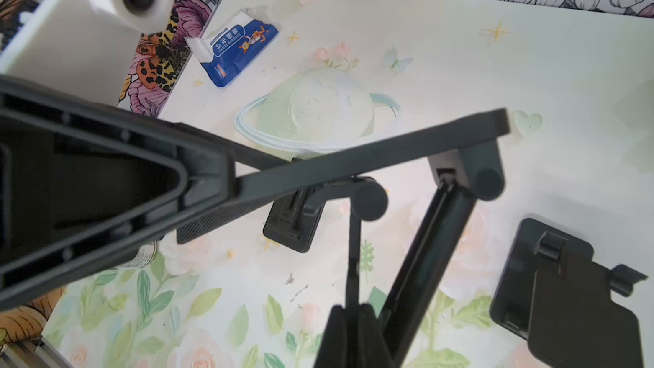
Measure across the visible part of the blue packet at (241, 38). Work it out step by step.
Real span ≈ 12.8 cm
Edges: (202, 65), (265, 23)
Span in the image = √((265 - 202)² + (65 - 23)²) = 76 px
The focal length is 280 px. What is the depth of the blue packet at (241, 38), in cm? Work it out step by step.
Distance from the camera = focal length × real span / span in the image = 280 × 12.8 / 76 = 47.2 cm
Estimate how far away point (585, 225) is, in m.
0.313
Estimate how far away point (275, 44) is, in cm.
49.8
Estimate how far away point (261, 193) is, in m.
0.088
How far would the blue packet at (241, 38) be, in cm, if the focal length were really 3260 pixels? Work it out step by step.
Distance from the camera = focal length × real span / span in the image = 3260 × 12.8 / 76 = 549.1 cm
